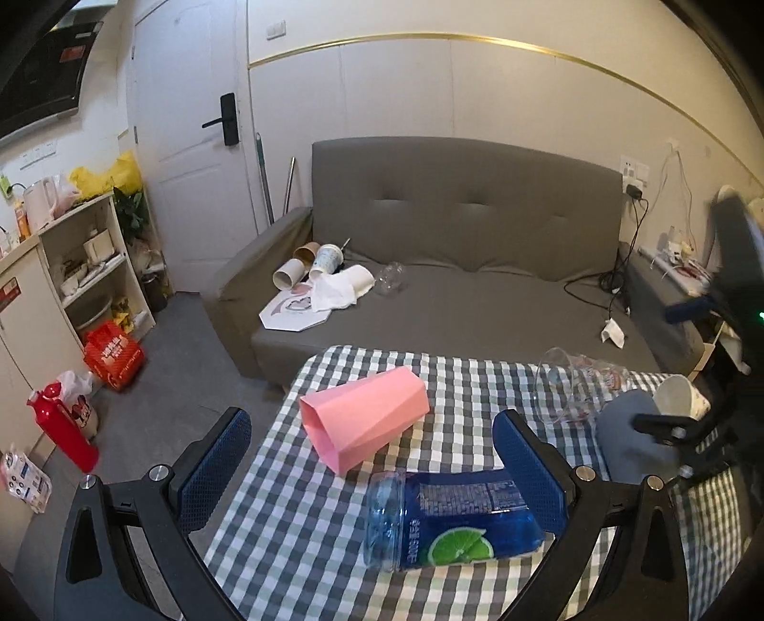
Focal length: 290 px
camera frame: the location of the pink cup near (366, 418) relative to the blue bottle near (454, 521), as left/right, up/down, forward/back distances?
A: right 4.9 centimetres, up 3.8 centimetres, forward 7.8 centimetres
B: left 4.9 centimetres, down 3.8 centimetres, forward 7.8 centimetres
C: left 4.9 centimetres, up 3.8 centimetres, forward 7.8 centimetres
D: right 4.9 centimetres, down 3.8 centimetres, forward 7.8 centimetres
C

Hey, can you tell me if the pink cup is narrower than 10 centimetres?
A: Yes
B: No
A

